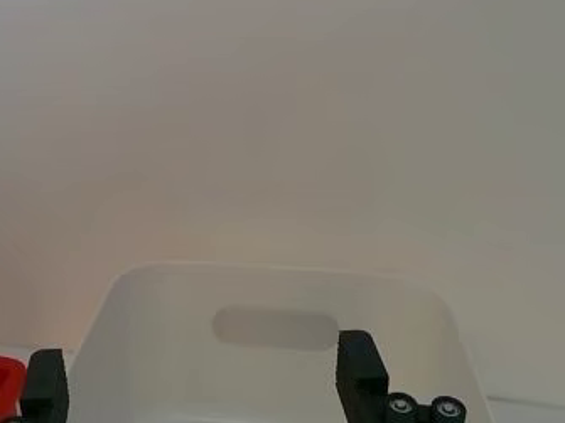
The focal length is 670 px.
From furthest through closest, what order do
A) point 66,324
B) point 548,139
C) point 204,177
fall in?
1. point 66,324
2. point 204,177
3. point 548,139

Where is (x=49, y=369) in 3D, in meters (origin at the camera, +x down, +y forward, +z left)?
(0.037, 0.152, 0.054)

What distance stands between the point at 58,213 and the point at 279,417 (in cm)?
19.9

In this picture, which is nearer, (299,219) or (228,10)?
(228,10)

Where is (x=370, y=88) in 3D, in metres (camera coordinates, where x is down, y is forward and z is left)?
(-0.072, 0.391, -0.050)

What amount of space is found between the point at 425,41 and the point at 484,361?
226 millimetres

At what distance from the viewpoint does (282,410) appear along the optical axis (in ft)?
1.45

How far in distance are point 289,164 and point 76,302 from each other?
0.637 feet

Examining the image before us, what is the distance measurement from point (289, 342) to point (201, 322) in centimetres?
5.6

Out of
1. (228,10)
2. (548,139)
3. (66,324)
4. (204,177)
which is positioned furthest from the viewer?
(66,324)

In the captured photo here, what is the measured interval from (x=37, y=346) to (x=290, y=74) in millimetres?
294

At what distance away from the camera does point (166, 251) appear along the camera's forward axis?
1.490 feet

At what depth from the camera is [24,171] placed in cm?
43.1

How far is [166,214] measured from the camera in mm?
440

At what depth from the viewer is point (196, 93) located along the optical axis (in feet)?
1.31

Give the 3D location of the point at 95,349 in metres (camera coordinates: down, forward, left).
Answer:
(0.075, 0.356, 0.101)

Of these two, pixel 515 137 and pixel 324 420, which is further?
pixel 324 420

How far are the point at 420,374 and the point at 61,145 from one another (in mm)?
261

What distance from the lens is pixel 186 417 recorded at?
1.446 feet

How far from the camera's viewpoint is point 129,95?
1.316 feet

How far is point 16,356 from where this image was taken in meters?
0.50

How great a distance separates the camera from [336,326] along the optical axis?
0.42 metres

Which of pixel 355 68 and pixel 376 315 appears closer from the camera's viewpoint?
pixel 355 68
